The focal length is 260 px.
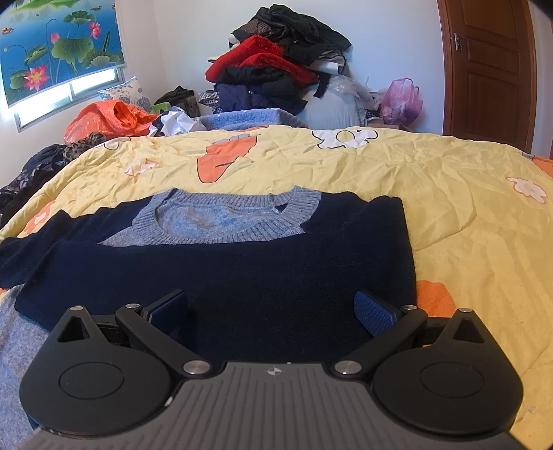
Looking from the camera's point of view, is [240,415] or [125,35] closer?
[240,415]

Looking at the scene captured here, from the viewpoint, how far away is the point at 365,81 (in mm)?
1680

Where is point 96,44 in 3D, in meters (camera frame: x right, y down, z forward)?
(-1.601, -1.689, 1.422)

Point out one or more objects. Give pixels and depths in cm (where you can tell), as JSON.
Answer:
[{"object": "orange plastic bag", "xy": [106, 119], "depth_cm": 67.7}, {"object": "wooden door", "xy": [490, 69]}, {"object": "yellow quilt", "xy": [449, 193], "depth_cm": 21.8}, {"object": "grey-blue knit collar", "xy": [227, 221], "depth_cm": 23.7}, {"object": "pink bag", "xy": [402, 100], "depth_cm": 138.9}, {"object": "small navy sweater", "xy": [241, 270], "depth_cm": 17.3}]

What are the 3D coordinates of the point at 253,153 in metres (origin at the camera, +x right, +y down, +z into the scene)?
(-0.030, -0.114, 0.366)

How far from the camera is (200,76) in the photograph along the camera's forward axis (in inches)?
85.33

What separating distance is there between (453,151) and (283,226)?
29.3 cm

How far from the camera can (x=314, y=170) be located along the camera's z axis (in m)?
0.294

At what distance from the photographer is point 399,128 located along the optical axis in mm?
1486

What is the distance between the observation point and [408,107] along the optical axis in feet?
4.622

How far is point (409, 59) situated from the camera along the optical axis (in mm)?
1426

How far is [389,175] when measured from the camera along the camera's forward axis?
0.848 feet

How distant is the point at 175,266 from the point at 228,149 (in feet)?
0.888

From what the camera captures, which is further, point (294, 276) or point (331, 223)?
point (331, 223)

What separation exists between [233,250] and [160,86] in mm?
2864

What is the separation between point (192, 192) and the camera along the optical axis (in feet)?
1.015

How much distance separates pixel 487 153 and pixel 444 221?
0.783 feet

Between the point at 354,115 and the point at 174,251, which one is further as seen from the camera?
the point at 354,115
